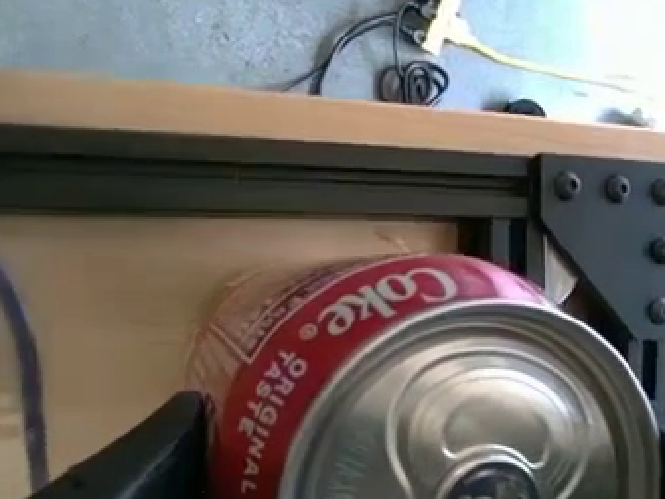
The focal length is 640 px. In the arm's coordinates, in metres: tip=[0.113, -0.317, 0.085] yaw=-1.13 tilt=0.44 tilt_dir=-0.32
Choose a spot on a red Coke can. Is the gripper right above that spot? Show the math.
Red Coke can: pixel (407, 427)
Where the gripper would land: (427, 437)
Offset right in the picture: about -0.014 m
Offset up in the picture: about 0.008 m
Picture right, in the arm's axes = (cos(yaw), sin(yaw)) = (cos(-1.13), sin(-1.13)) = (0.427, -0.904)
Picture up, in the arm's axes = (-sin(yaw), cos(yaw)) = (0.904, 0.427)
Move = offset right * picture right + offset up * picture up = -0.014 * (0.427, -0.904) + 0.008 * (0.904, 0.427) = (0.001, 0.016) m
New position = tip + move = (0.113, -0.317) + (0.001, 0.016) = (0.114, -0.301) m
Length of the move = sqrt(0.001^2 + 0.016^2) = 0.016 m
Lined up (within 0.02 m)? 0.016 < 0.02, so yes
